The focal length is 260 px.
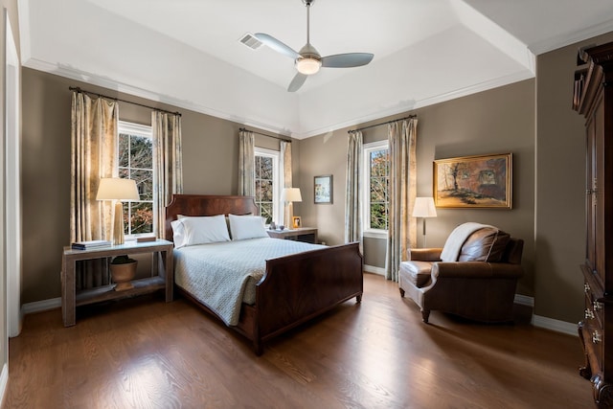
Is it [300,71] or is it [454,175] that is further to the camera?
[454,175]

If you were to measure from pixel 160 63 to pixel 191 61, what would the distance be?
0.45m

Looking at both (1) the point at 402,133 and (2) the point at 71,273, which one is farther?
(1) the point at 402,133

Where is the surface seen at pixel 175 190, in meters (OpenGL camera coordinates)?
(-2.00, 0.22, -4.04)

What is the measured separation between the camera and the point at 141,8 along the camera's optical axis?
320cm

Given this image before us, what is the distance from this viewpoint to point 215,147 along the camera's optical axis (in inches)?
181

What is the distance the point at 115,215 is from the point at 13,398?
189 cm

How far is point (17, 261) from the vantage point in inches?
100

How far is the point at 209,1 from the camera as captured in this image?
10.1 ft

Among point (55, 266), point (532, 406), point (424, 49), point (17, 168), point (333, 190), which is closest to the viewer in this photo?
point (532, 406)

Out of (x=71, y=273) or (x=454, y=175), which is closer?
(x=71, y=273)

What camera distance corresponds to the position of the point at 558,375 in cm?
195

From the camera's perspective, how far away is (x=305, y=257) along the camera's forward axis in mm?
2658

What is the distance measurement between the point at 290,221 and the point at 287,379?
12.1ft

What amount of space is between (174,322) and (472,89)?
4.77 metres

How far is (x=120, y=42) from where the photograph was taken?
134 inches

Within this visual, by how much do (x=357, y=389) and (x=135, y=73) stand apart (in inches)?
176

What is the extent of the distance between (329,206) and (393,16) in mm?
3324

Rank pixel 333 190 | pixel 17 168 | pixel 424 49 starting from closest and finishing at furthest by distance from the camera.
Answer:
pixel 17 168
pixel 424 49
pixel 333 190

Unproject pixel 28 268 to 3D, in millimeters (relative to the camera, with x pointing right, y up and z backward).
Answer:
(-3158, -728, -2996)

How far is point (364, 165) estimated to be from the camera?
16.4 ft

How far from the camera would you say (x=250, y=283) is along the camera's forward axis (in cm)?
236

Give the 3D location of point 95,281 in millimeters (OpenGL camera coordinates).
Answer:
(-2642, -959, -3303)
